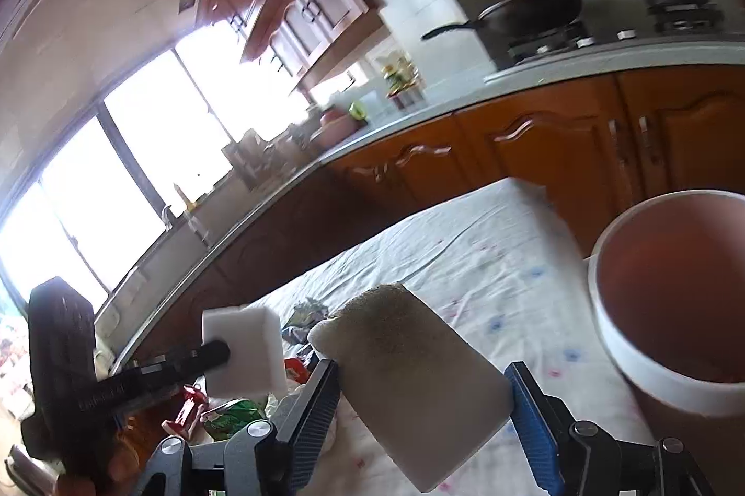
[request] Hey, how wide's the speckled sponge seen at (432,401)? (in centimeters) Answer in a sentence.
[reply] The speckled sponge seen at (432,401) has a width of 4.7 centimeters.
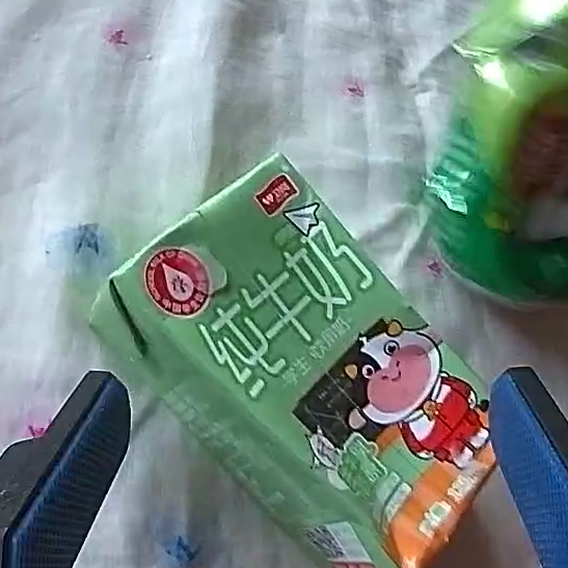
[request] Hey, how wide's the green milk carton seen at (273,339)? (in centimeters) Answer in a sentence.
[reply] The green milk carton seen at (273,339) has a width of 5.1 centimeters.
